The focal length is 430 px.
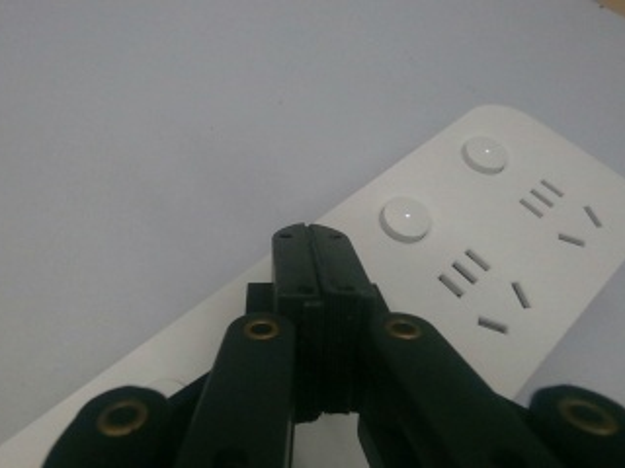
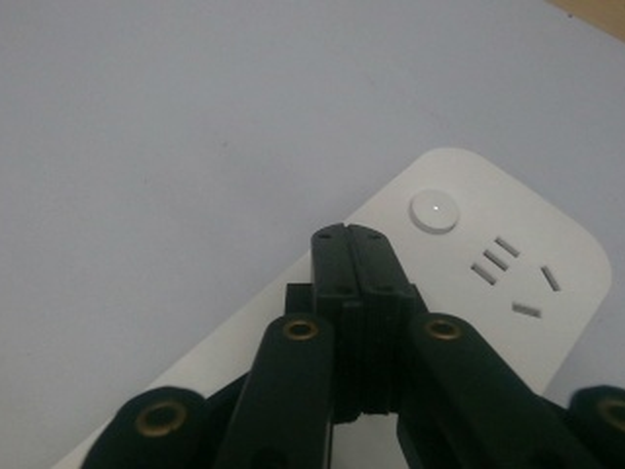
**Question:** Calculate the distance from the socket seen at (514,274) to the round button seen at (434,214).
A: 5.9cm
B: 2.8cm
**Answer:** B

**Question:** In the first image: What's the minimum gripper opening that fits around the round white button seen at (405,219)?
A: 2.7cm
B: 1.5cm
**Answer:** B

